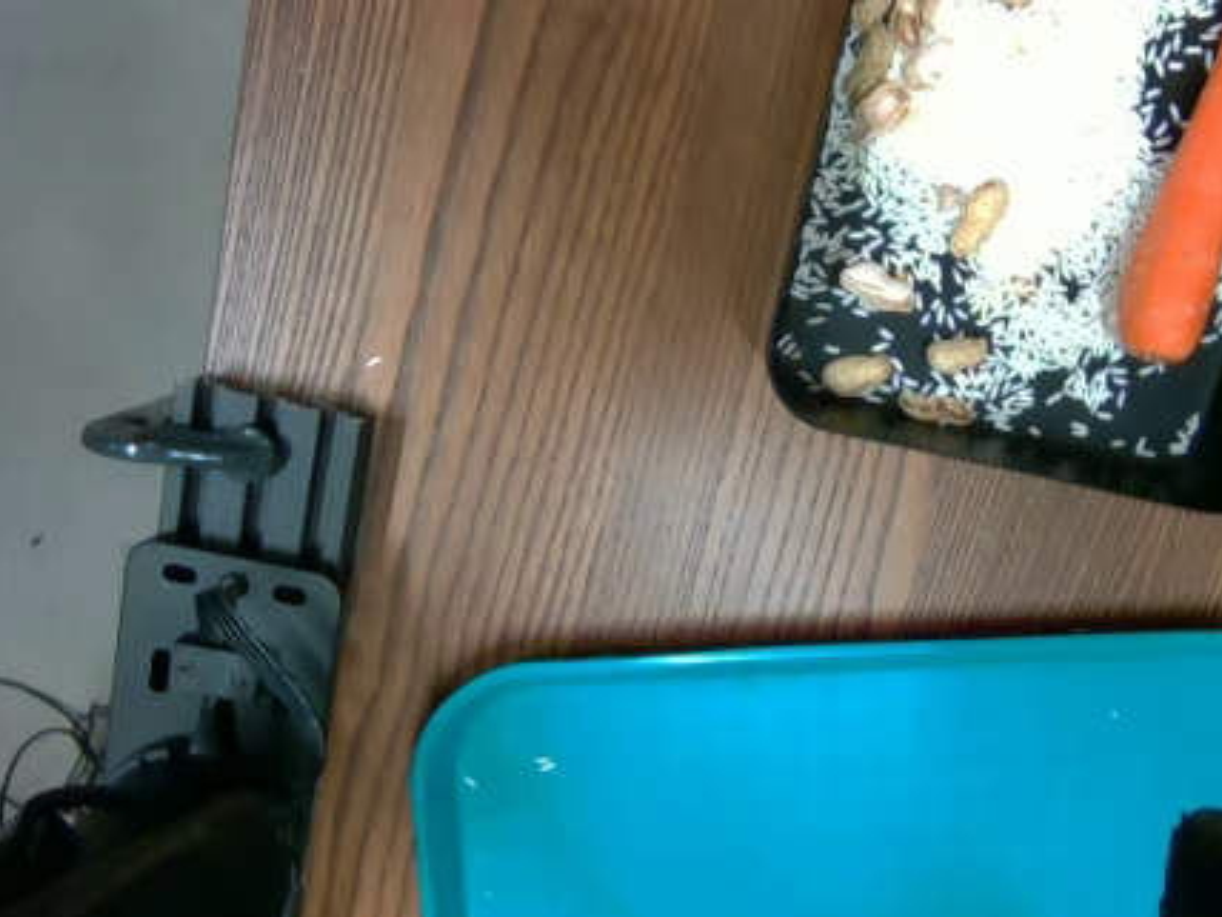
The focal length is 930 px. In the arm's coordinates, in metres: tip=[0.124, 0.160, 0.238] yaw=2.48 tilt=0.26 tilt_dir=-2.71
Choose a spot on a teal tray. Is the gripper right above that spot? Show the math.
Teal tray: at (812, 838)
Spot straight below the gripper: (645, 456)
Error right in the image ~ 0.064 m
Error up in the image ~ -0.158 m
Image right, in the arm's axes = (cos(yaw), sin(yaw)) = (cos(2.48), sin(2.48)) = (-0.789, 0.614)
Image up, in the arm's axes = (-sin(yaw), cos(yaw)) = (-0.614, -0.789)
Move = error right * image right + error up * image up = 0.064 * (-0.789, 0.614) + (-0.158) * (-0.614, -0.789) = (0.047, 0.164) m
New position = tip + move = (0.124, 0.160) + (0.047, 0.164) = (0.171, 0.324) m
Length of the move = sqrt(0.047**2 + 0.164**2) = 0.171 m
Lined up (within 0.02 m)? 0.171 >= 0.02, so no
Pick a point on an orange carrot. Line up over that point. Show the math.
Orange carrot: at (1172, 275)
Spot straight below the gripper: (645, 456)
Error right in the image ~ 0.175 m
Error up in the image ~ 0.064 m
Image right, in the arm's axes = (cos(yaw), sin(yaw)) = (cos(2.48), sin(2.48)) = (-0.789, 0.614)
Image up, in the arm's axes = (-sin(yaw), cos(yaw)) = (-0.614, -0.789)
Move = error right * image right + error up * image up = 0.175 * (-0.789, 0.614) + 0.064 * (-0.614, -0.789) = (-0.177, 0.057) m
New position = tip + move = (0.124, 0.160) + (-0.177, 0.057) = (-0.053, 0.217) m
Length of the move = sqrt((-0.177)**2 + 0.057**2) = 0.186 m
Lined up before the move (within 0.02 m)? 0.186 >= 0.02, so no
